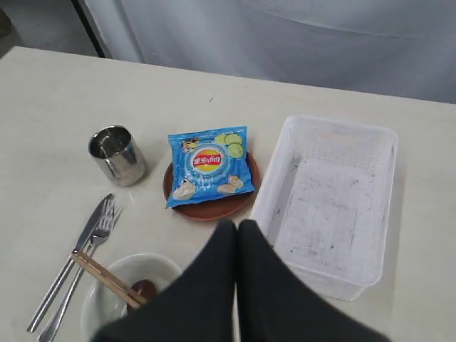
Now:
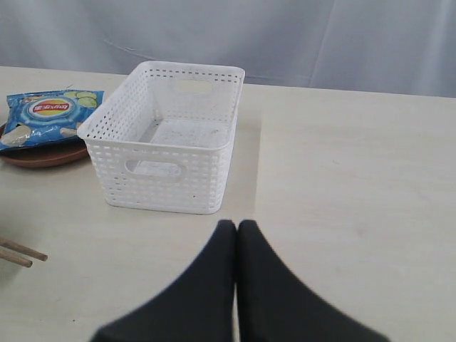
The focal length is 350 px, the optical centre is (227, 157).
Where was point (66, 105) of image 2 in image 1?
[219, 157]
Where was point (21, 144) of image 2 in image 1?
[188, 200]
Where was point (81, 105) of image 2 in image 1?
[231, 156]
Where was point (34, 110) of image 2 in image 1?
[194, 164]
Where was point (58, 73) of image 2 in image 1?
[200, 80]
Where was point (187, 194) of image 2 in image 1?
[331, 291]
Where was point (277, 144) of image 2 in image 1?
[422, 210]
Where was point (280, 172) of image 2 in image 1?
[422, 254]
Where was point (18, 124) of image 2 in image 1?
[184, 180]
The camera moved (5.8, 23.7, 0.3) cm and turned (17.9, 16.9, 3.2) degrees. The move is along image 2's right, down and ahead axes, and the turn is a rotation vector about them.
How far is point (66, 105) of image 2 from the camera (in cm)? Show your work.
Match in image 1: (219, 157)
Lens distortion: small
Without the rotation = (219, 157) rotated by (-17.9, -16.9, -3.2) degrees = (111, 278)
Parallax in y = 278 - 105 = 173 px
Pixels from centre = 278 - 157 = 121 px
Depth = (focal length · move down - pixels from centre · move ahead) / parallax = (350 · 23.7 - 121 · 0.3) / 173 = (8295 - 36.3) / 173 = 8258.7 / 173 = 47.7 cm
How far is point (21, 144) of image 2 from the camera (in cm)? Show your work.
Match in image 1: (188, 200)
Lens distortion: small
Without the rotation = (188, 200) rotated by (-17.9, -16.9, -3.2) degrees = (72, 336)
Parallax in y = 336 - 144 = 192 px
Pixels from centre = 336 - 157 = 179 px
Depth = (focal length · move down - pixels from centre · move ahead) / parallax = (350 · 23.7 - 179 · 0.3) / 192 = (8295 - 53.7) / 192 = 8241.3 / 192 = 42.9 cm
